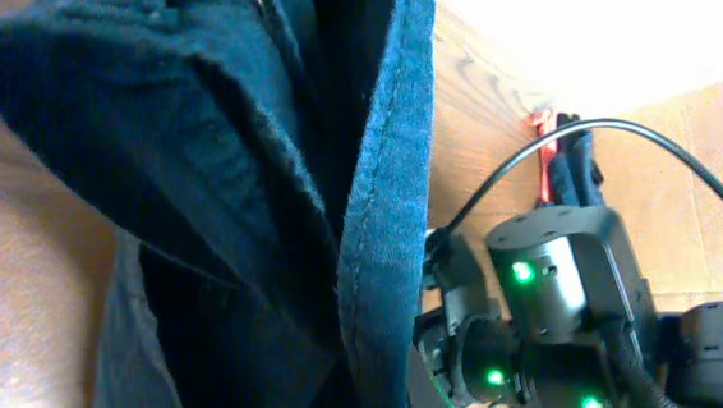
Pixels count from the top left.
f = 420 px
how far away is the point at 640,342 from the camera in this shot 19.1 centimeters.
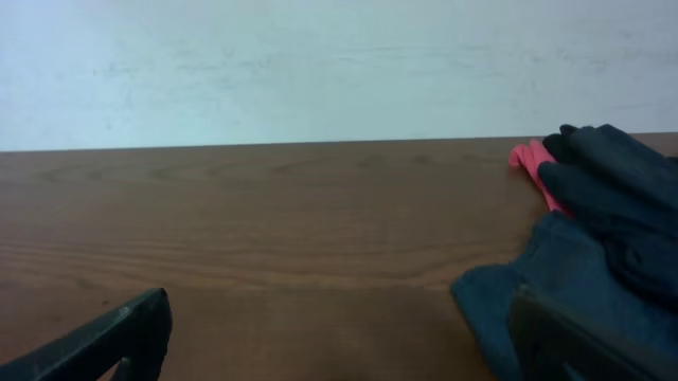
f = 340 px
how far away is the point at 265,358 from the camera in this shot 26.7 centimeters.
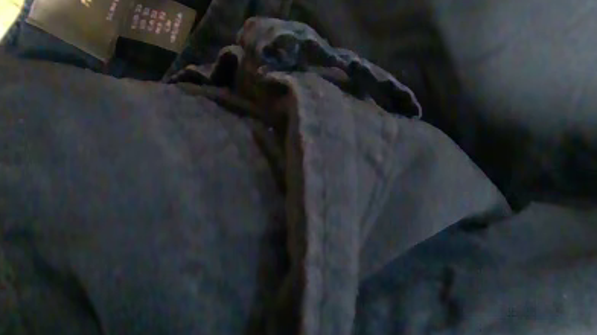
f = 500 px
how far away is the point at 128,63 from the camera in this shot 15.8 centimeters.
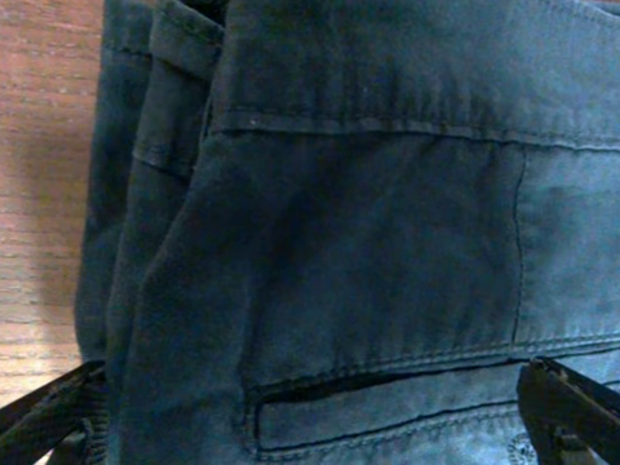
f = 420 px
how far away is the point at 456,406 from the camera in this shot 13.6 centimeters.
